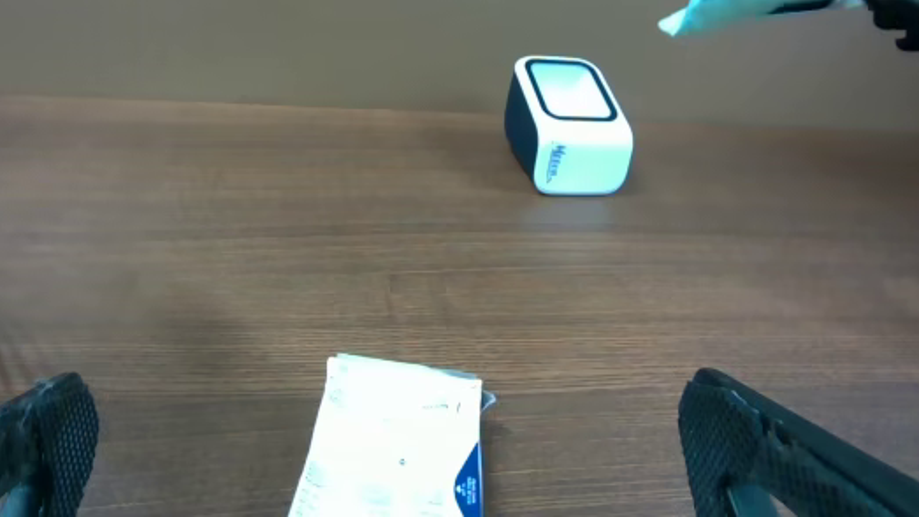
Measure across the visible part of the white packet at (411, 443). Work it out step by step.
Real size ≈ 7.5 cm
Edges: (313, 434), (481, 450)
Size in pixels = √((481 − 313)² + (450 − 434)²) = 169 px
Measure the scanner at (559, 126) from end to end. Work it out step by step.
Real size ≈ 11.3 cm
Edges: (505, 126), (629, 126)
Size in pixels = 629 − 505 = 124 px
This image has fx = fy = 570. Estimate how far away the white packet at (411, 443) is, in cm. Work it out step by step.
Depth = focal length × real size ÷ size in pixels = 570 × 7.5 ÷ 169 = 25.3 cm
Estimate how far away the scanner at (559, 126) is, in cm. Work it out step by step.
Depth = focal length × real size ÷ size in pixels = 570 × 11.3 ÷ 124 = 51.9 cm
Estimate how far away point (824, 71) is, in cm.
66.6
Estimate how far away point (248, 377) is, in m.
0.307
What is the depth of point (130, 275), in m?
0.366
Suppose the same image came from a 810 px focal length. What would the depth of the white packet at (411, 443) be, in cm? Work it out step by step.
Depth = focal length × real size ÷ size in pixels = 810 × 7.5 ÷ 169 = 35.9 cm
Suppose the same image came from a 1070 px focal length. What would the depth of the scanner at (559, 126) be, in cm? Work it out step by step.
Depth = focal length × real size ÷ size in pixels = 1070 × 11.3 ÷ 124 = 97.5 cm
